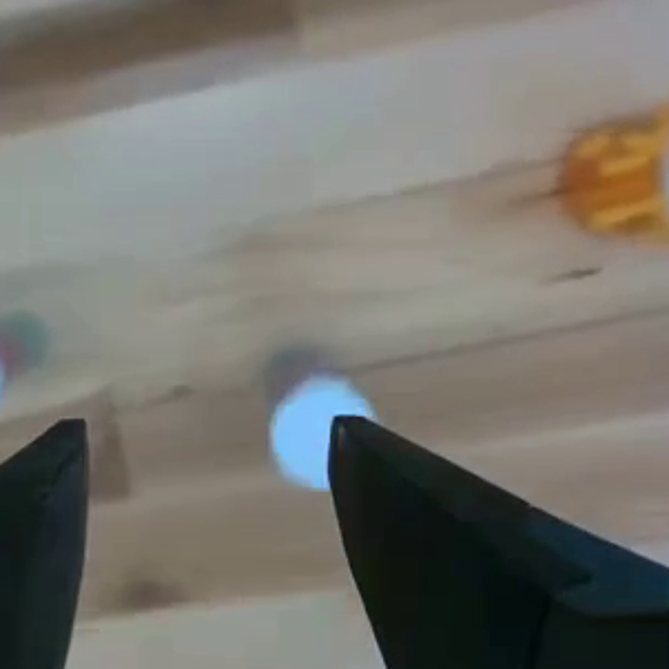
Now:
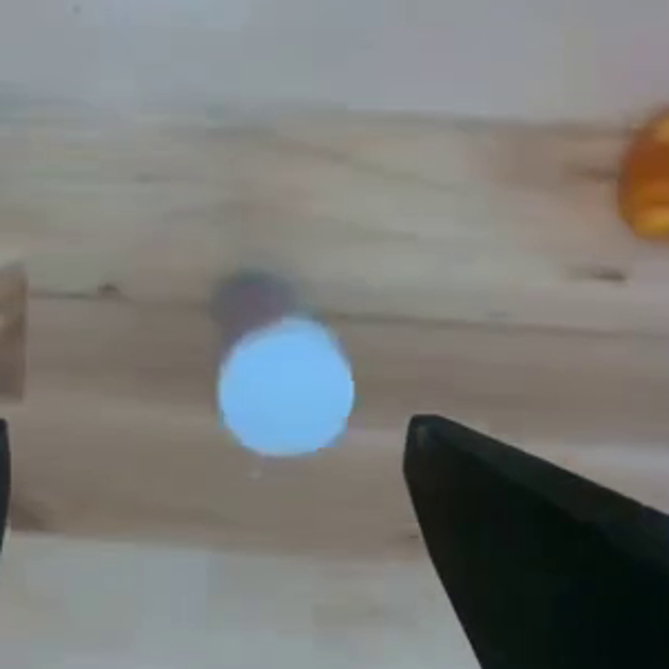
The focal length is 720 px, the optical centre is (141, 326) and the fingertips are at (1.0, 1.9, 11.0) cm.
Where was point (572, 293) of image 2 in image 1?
[552, 297]
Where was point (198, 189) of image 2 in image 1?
[225, 296]
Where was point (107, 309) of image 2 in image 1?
[180, 407]
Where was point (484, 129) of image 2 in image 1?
[437, 188]
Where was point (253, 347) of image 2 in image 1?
[288, 409]
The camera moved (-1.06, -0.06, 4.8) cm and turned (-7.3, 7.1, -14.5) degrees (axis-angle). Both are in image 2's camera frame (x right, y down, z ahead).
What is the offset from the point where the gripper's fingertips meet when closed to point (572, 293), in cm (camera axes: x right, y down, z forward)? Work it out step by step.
Same point in image 1: (552, 297)
Lens distortion: small
Corrected for the turn = (552, 297) rotated by (7.3, -7.1, 14.5) degrees = (449, 297)
Parallax in x = 449 − 572 = -123 px
Pixels from centre = 449 − 141 = 308 px
Depth = (focal length × move right − pixels from centre × move ahead) / parallax = (720 × (-1.06) − 308 × 4.8) / (-123) = (-763.2 − 1478.4) / (-123) = -2241.6 / (-123) = 18.2 cm
Right of the camera = (x − centre x) × depth / focal length = (572 − 141) × 18.2 / 720 = 10.9 cm
Down from the camera = (y − centre y) × depth / focal length = (293 − 326) × 18.2 / 720 = -0.8 cm
Offset = (right, down, depth) − fingertips = (10.9, -0.8, 18.2) − (1.0, 1.9, 11.0) = (9.9, -2.7, 7.2) cm
Between the fingers? no
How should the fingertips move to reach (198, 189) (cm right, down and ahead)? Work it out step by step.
Same point in image 1: (225, 296)
Lens distortion: small
Corrected for the turn = (225, 296) rotated by (7.3, -7.1, 14.5) degrees = (153, 216)
Parallax in x = 153 − 198 = -45 px
Pixels from centre = 153 − 141 = 12 px
Depth = (focal length × move right − pixels from centre × move ahead) / parallax = (720 × (-1.06) − 12 × 4.8) / (-45) = (-763.2 − 57.6) / (-45) = -820.8 / (-45) = 18.2 cm
Right of the camera = (x − centre x) × depth / focal length = (198 − 141) × 18.2 / 720 = 1.4 cm
Down from the camera = (y − centre y) × depth / focal length = (189 − 326) × 18.2 / 720 = -3.5 cm
Offset = (right, down, depth) − fingertips = (1.4, -3.5, 18.2) − (1.0, 1.9, 11.0) = (0.4, -5.4, 7.2) cm
Between the fingers? no
